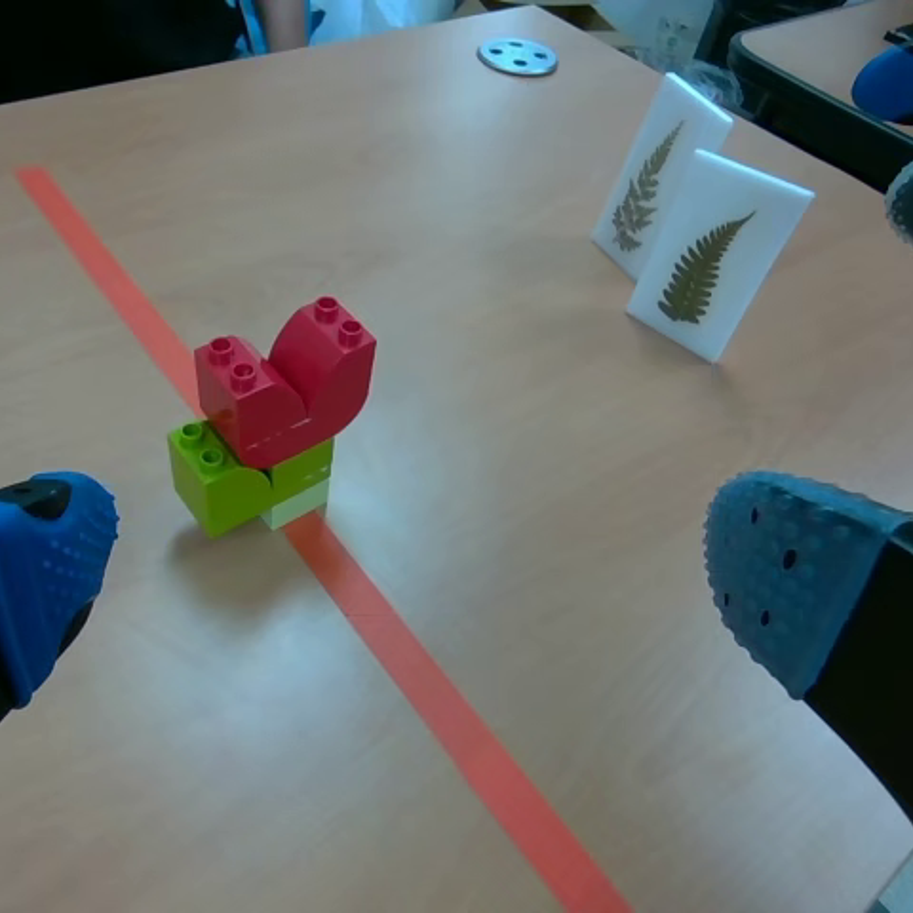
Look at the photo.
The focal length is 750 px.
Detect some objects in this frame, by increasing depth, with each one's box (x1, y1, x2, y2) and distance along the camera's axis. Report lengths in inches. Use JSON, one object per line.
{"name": "red tape strip", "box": [17, 165, 631, 913], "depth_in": 10.5}
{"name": "red toy block", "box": [194, 299, 375, 470], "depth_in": 10.7}
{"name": "green toy block", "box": [167, 420, 274, 536], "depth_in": 11.7}
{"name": "green toy block", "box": [262, 439, 333, 502], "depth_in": 12.4}
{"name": "green toy block", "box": [261, 479, 329, 531], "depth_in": 13.2}
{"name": "white fern print tile", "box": [628, 150, 814, 361], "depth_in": 15.2}
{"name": "white fern print tile", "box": [592, 74, 734, 280], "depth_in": 16.6}
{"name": "white disc with holes", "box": [477, 38, 557, 76], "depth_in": 25.3}

